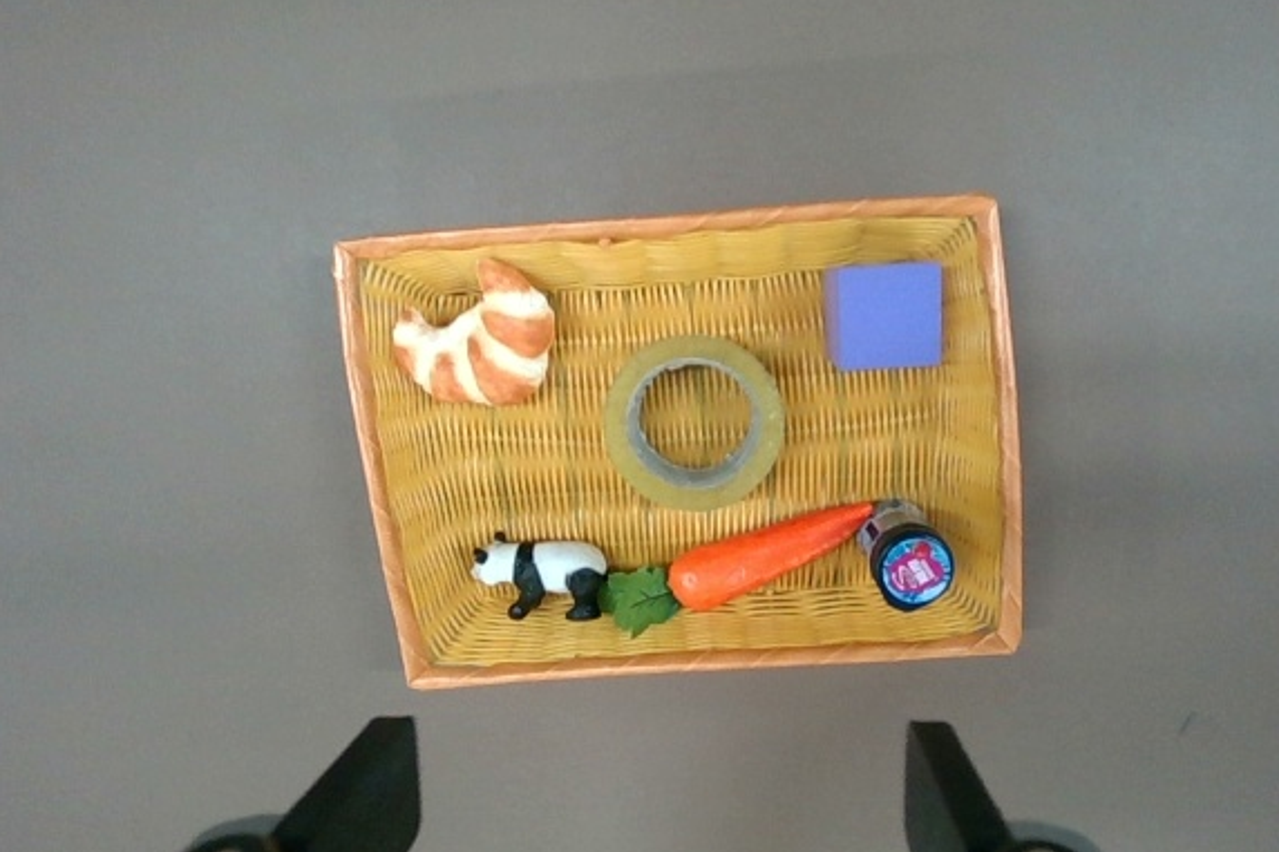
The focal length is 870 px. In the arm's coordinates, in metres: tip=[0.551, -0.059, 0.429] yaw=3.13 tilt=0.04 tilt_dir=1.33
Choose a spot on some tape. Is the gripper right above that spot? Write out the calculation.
Tape: at (698, 423)
Going straight down, the gripper lands at: (707, 457)
Gap right in the picture ≈ -0.005 m
Gap up in the picture ≈ 0.023 m
Picture right, in the arm's axes = (cos(yaw), sin(yaw)) = (cos(3.13), sin(3.13)) = (-1.000, 0.012)
Picture up, in the arm's axes = (-sin(yaw), cos(yaw)) = (-0.012, -1.000)
Move = gap right * picture right + gap up * picture up = -0.005 * (-1.000, 0.012) + 0.023 * (-0.012, -1.000) = (0.005, -0.023) m
New position = tip + move = (0.551, -0.059) + (0.005, -0.023) = (0.556, -0.082) m
Length of the move = sqrt(0.005^2 + (-0.023)^2) = 0.024 m
Lined up (within 0.02 m)? 0.024 >= 0.02, so no
